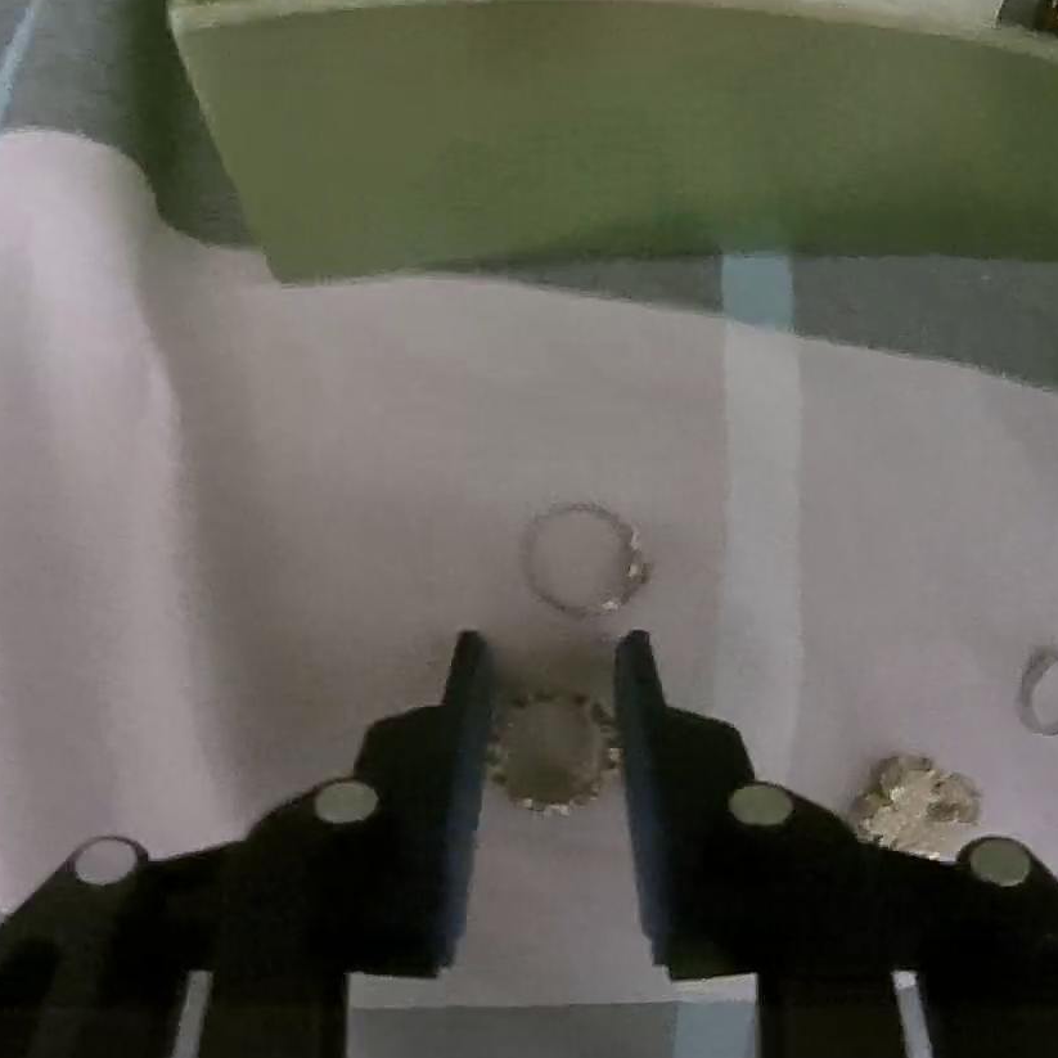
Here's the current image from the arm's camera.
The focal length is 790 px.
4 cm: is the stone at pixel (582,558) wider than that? no
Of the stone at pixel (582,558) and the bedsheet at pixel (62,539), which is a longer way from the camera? The stone, by depth.
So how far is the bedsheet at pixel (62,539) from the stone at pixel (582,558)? 0.086 m or so.
